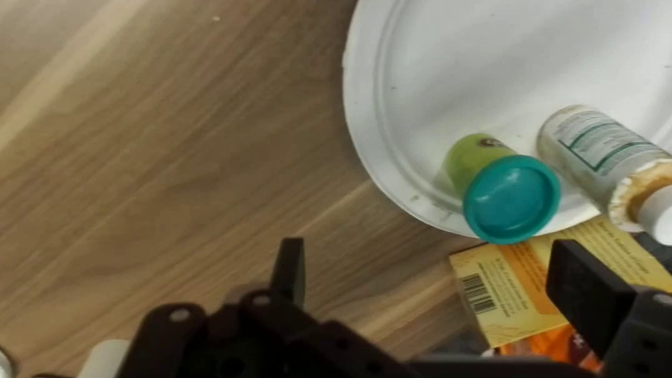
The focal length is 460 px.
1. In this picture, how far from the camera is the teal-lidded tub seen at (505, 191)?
It's roughly 9.3 inches from the lens.
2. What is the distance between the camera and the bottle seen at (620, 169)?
8.4 inches from the camera.
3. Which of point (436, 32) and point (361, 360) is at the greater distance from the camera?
Point (436, 32) is the farther one.
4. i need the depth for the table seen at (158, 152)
It's roughly 10.4 inches from the lens.
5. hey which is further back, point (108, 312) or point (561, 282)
That would be point (108, 312).
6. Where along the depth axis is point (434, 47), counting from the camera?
The depth is 9.6 inches.
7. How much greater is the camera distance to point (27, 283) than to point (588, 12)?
Point (27, 283) is farther by 2.6 inches.
